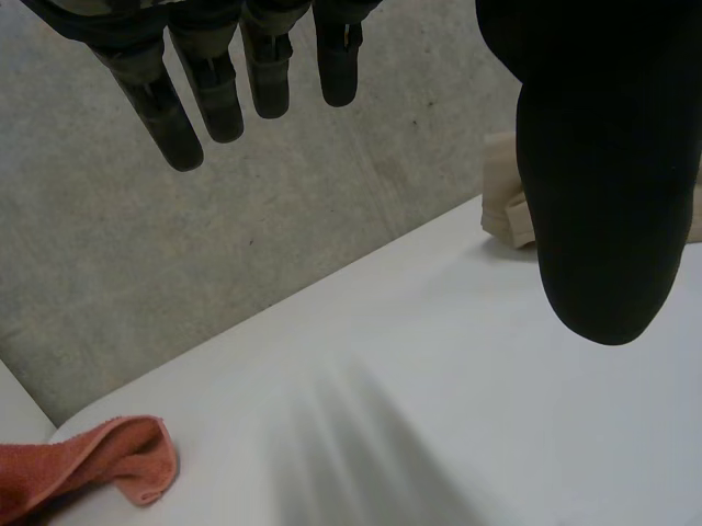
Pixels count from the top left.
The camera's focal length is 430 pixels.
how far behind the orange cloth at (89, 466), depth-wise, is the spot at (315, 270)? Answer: approximately 33.0 centimeters
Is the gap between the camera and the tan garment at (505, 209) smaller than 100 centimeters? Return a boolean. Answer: true
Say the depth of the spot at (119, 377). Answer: approximately 61.5 centimeters
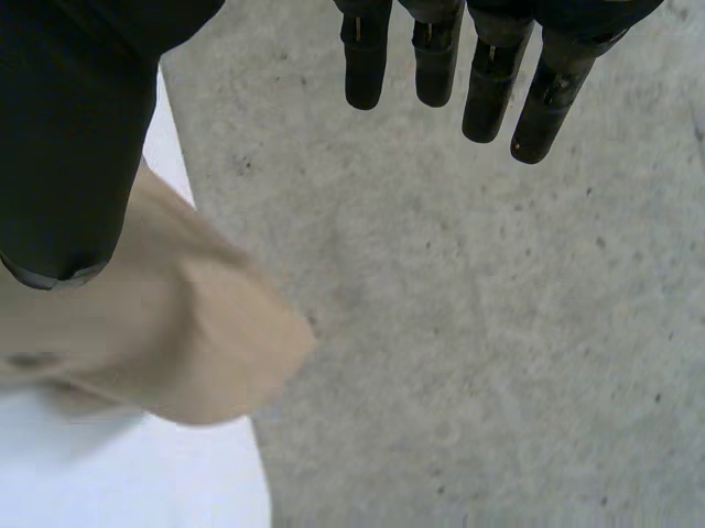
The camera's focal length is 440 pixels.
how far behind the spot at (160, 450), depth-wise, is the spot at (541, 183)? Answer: approximately 12.0 centimeters
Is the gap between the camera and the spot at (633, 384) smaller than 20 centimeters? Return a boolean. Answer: false
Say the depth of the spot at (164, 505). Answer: approximately 34.6 centimeters
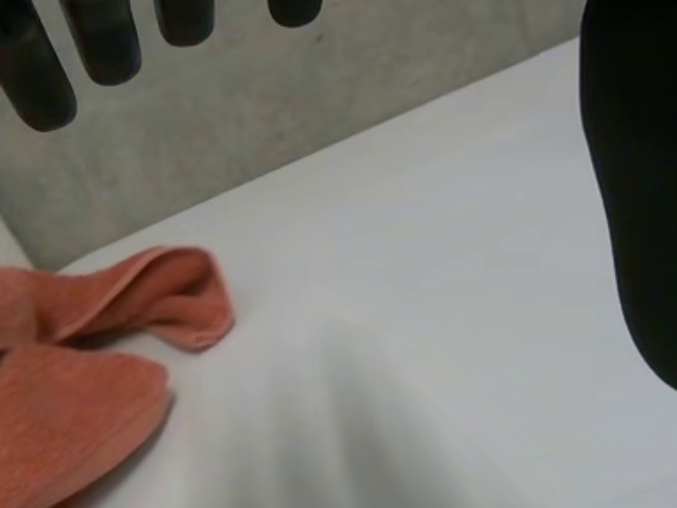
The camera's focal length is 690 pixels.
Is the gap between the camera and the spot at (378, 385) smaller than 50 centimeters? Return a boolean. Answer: true
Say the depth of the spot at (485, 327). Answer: approximately 31.9 centimeters
